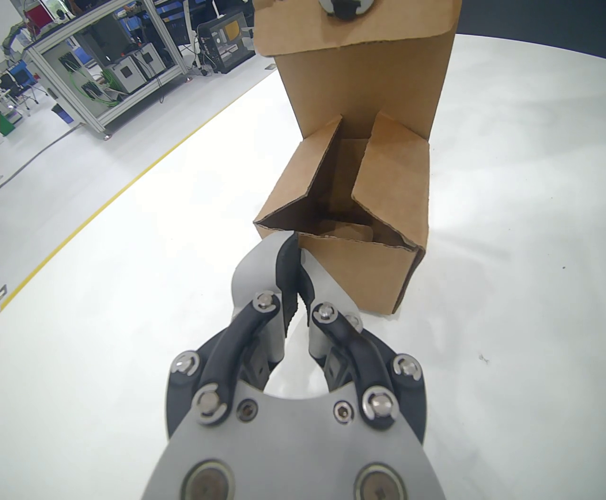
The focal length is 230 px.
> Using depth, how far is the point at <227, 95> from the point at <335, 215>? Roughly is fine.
around 239cm
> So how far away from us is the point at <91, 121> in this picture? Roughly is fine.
around 206cm
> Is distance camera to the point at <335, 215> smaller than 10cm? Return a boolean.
false
